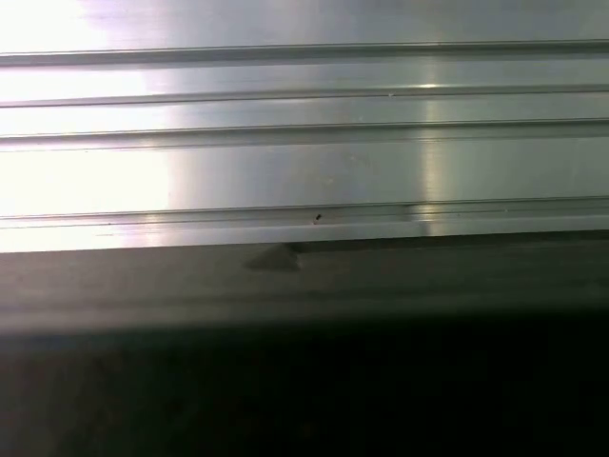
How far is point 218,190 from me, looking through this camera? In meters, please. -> 0.190 meters or so.
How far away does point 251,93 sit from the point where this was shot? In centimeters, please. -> 18.4 centimeters from the camera.
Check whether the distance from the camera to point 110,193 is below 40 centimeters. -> yes
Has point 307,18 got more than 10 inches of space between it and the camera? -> no
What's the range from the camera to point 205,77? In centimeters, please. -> Looks like 18.3 centimeters.
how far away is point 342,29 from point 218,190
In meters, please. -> Approximately 0.100 meters.
